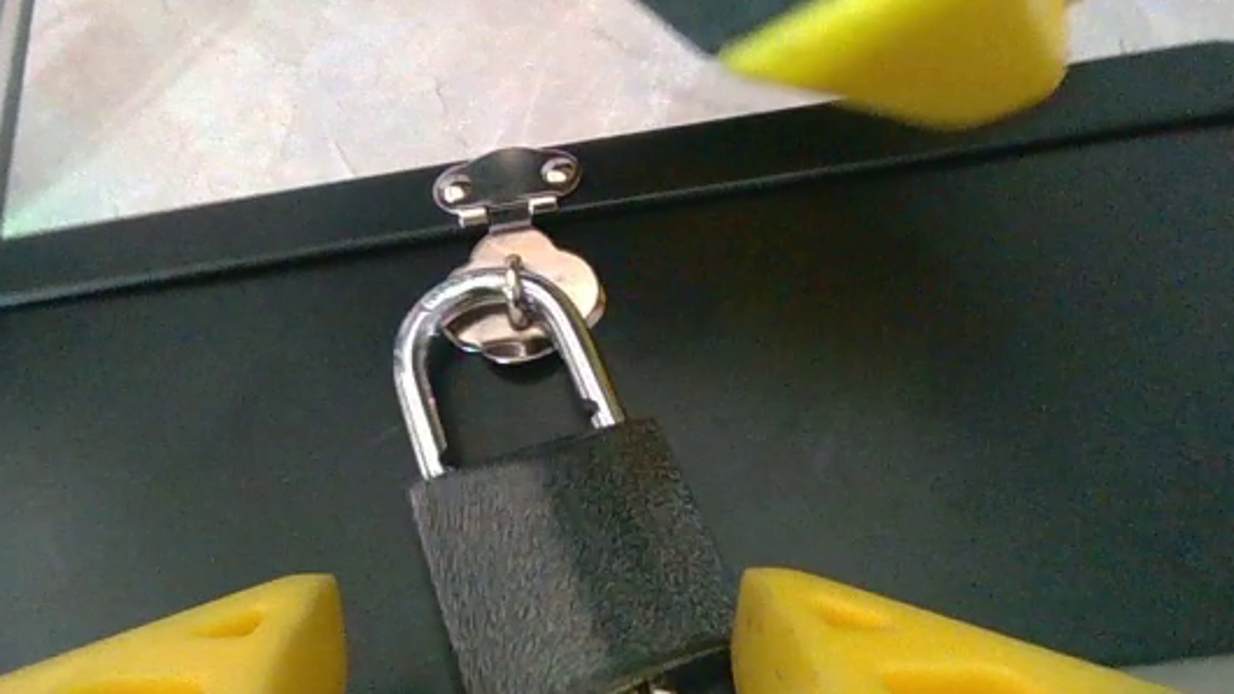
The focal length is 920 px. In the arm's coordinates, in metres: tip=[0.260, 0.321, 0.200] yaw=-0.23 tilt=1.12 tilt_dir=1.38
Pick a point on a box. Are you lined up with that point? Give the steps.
Box: at (138, 394)
Where the gripper would land if it went straight down: (537, 624)
Offset right in the image ≈ -0.057 m
Offset up in the image ≈ 0.037 m
Image right, in the arm's axes = (cos(yaw), sin(yaw)) = (cos(-0.23), sin(-0.23)) = (0.974, -0.228)
Image up, in the arm's axes = (-sin(yaw), cos(yaw)) = (0.228, 0.974)
Move = offset right * image right + offset up * image up = -0.057 * (0.974, -0.228) + 0.037 * (0.228, 0.974) = (-0.047, 0.049) m
New position = tip + move = (0.260, 0.321) + (-0.047, 0.049) = (0.213, 0.370) m
Distance to move = sqrt((-0.047)^2 + 0.049^2) = 0.068 m
Lined up (within 0.02 m)? 0.068 >= 0.02, so no
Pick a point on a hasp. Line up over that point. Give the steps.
Hasp: at (508, 185)
Where the gripper would land if it went straight down: (537, 624)
Offset right in the image ≈ -0.004 m
Offset up in the image ≈ 0.066 m
Image right, in the arm's axes = (cos(yaw), sin(yaw)) = (cos(-0.23), sin(-0.23)) = (0.974, -0.228)
Image up, in the arm's axes = (-sin(yaw), cos(yaw)) = (0.228, 0.974)
Move = offset right * image right + offset up * image up = -0.004 * (0.974, -0.228) + 0.066 * (0.228, 0.974) = (0.011, 0.065) m
New position = tip + move = (0.260, 0.321) + (0.011, 0.065) = (0.271, 0.386) m
Distance to move = sqrt(0.011^2 + 0.065^2) = 0.066 m
Lined up already (within 0.02 m)? 0.066 >= 0.02, so no
